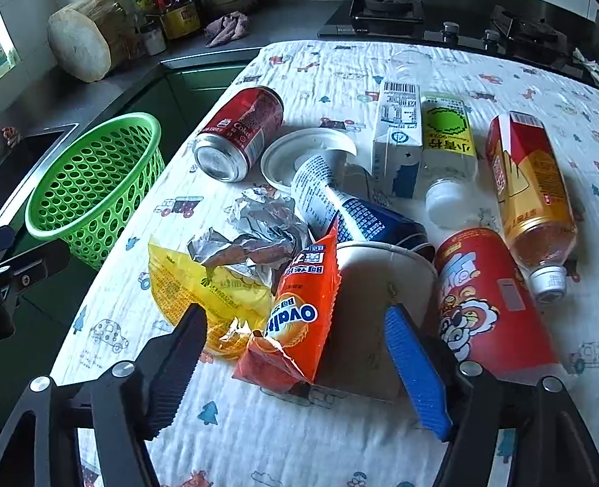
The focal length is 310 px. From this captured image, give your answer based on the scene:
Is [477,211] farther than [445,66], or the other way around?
[445,66]

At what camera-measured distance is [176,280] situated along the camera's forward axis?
0.19 meters

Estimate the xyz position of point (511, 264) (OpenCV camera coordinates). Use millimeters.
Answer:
(130, 14, 157)

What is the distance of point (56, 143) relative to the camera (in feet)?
1.73

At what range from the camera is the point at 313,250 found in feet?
0.52

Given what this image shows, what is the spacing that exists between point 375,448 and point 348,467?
0.02 metres

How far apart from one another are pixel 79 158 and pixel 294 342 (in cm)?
56.7

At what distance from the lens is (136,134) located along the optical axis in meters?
0.47

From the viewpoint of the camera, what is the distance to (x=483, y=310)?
13.8 cm

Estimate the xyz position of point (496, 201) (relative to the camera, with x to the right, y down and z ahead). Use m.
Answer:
(0.191, -0.039, 0.254)

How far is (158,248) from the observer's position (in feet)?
0.63

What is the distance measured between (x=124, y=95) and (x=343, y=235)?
0.72m

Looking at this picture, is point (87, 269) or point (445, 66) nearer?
point (445, 66)

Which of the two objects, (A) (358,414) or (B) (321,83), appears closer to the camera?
(A) (358,414)

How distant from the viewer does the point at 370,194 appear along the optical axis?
8.59 inches

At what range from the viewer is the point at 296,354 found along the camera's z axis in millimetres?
119

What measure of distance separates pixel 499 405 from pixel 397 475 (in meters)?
0.14

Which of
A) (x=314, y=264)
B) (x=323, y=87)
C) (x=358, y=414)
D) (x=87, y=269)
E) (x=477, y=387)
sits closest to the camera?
(x=477, y=387)

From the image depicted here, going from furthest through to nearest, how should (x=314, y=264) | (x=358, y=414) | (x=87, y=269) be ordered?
(x=87, y=269) → (x=358, y=414) → (x=314, y=264)

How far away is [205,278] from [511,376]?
0.615 feet

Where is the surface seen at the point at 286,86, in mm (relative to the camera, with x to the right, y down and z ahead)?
(-20, -241, 431)

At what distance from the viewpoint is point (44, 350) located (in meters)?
0.50

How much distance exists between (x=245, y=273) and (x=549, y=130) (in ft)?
1.41
